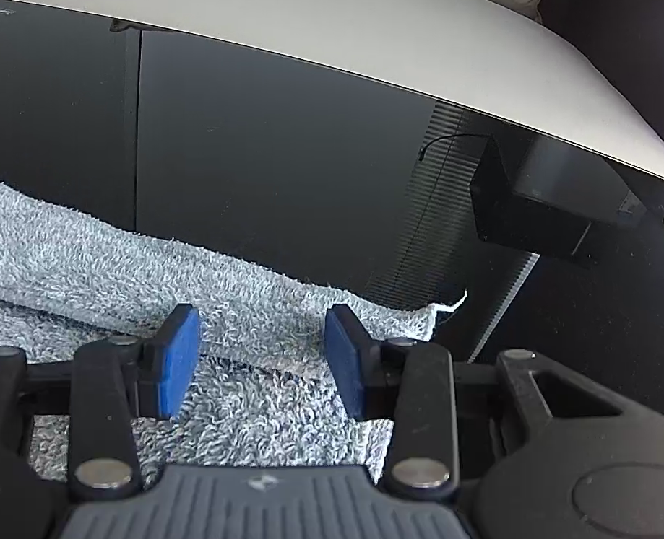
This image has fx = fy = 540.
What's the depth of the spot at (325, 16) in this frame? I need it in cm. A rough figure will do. Looks like 57 cm.
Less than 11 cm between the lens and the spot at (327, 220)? No
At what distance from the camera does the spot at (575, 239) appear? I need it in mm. That's 287 mm.
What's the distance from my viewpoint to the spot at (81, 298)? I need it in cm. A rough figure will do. Close to 16 cm.
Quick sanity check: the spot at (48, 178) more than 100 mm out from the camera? Yes
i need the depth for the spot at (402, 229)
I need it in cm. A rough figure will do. It's 26 cm away.
